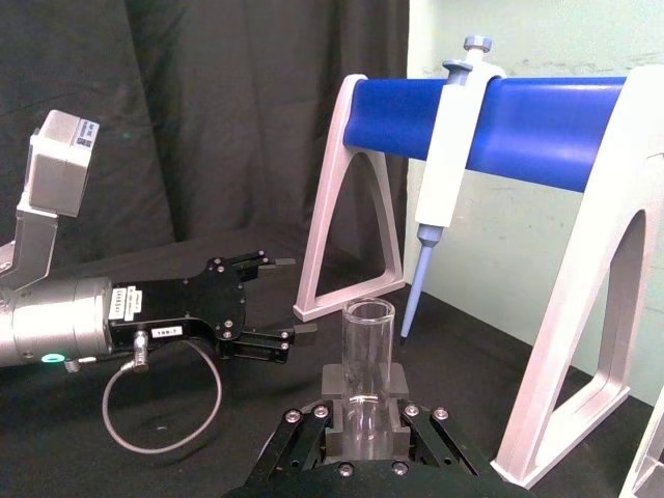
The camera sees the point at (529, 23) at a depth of 62 centimeters.
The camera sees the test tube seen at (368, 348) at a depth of 14 centimeters.
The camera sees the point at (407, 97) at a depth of 37 centimeters.
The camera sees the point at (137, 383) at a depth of 40 centimeters.
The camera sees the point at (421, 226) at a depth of 32 centimeters.
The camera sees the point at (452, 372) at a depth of 42 centimeters.
